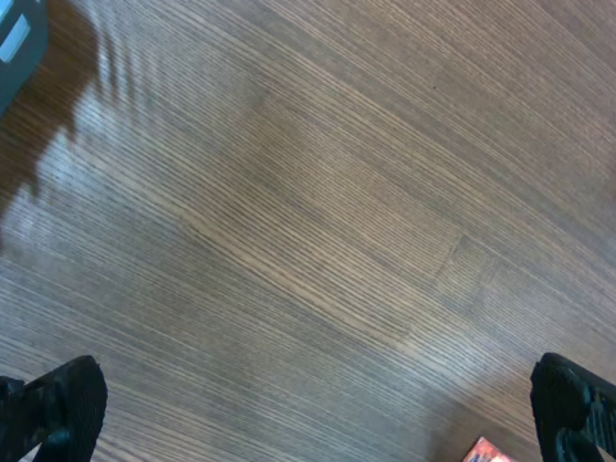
Between the spot at 275,403 and the spot at 611,98, the one closer to the camera is the spot at 275,403.
The depth of the spot at 479,122 is 29.6 cm.
The z-distance from the camera to the spot at 476,290 is 29.3 cm.
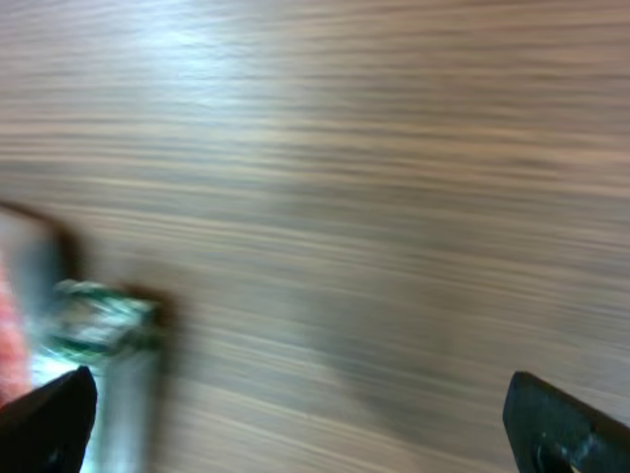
Between the spot at 58,294 and the spot at 599,88, the one closer to the camera is the spot at 599,88.
The depth of the spot at 171,285 is 15.0 cm.
The z-distance from the camera to the spot at 349,262 is 12.5 cm.
